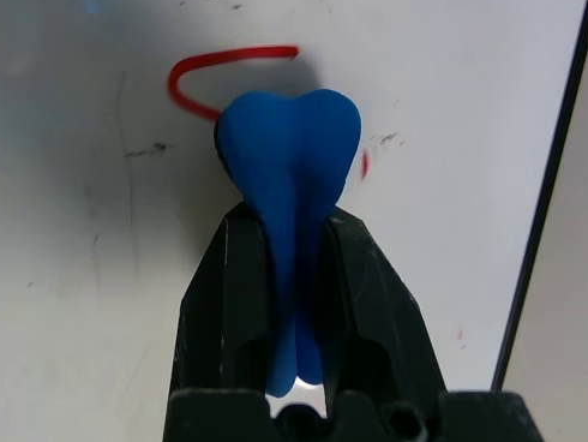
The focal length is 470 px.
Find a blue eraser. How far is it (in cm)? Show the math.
Position in the image: (288, 155)
Edges: (286, 96), (296, 375)
Apparent span = sqrt((296 - 286)**2 + (375 - 96)**2) = 279 px
Physical span ~ 6.7 cm
Distance = focal length * physical span / apparent span = 470 * 6.7 / 279 = 11.3 cm
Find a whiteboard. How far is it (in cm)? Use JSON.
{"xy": [17, 258], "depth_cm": 12.9}
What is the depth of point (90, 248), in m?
0.13
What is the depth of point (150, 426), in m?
0.15
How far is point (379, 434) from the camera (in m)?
0.06
